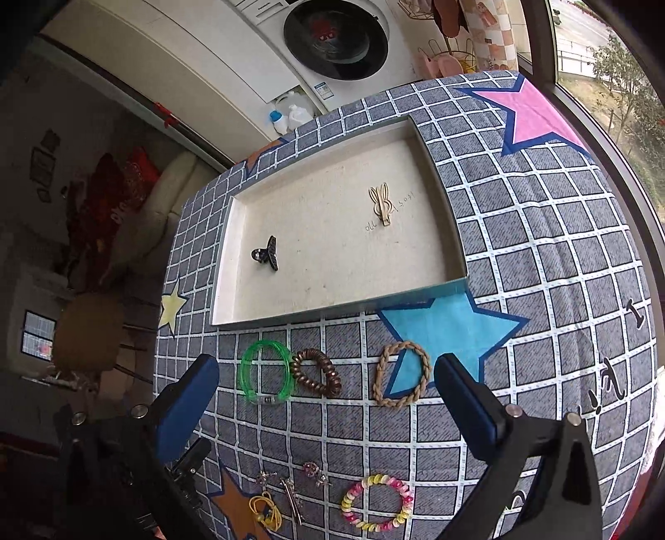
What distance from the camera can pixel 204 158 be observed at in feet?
3.817

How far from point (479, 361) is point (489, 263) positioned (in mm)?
84

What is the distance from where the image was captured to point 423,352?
0.628ft

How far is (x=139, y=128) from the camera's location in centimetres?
103.3

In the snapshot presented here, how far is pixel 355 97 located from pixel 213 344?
55.01 inches

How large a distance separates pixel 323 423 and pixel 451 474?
130 millimetres

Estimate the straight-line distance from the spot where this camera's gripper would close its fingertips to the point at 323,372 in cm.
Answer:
12.0

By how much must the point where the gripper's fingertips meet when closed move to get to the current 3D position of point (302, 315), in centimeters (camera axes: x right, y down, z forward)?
(-2.3, -0.7, 10.7)

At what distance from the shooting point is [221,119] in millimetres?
922

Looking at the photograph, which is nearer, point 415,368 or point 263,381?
point 415,368

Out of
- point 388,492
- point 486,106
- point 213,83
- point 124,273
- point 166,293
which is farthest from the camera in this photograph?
point 124,273

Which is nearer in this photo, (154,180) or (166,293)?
(166,293)

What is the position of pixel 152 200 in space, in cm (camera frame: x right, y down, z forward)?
(-83.1, -40.1, 97.3)

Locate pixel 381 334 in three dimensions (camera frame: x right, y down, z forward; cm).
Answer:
(5.0, 4.5, 22.2)

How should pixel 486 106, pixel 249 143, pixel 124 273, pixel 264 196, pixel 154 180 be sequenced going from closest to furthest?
pixel 486 106
pixel 264 196
pixel 249 143
pixel 154 180
pixel 124 273

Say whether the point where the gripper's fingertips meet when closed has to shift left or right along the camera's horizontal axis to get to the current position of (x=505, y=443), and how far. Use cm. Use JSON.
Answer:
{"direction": "right", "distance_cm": 5.1}

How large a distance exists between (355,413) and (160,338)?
42.4 centimetres

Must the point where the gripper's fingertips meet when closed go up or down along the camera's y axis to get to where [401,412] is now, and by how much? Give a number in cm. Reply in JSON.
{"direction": "down", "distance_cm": 7.2}

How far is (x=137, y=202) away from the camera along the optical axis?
1342 mm

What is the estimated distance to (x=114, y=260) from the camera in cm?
133.2

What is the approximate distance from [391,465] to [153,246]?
57.15 inches

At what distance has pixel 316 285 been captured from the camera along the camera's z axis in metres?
0.269

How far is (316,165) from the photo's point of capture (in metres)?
0.319

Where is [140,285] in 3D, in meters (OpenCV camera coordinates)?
(-1.383, 0.017, 1.550)

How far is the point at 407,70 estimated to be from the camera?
92.8 centimetres

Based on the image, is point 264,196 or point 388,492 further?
point 264,196

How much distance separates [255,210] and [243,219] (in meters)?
0.026
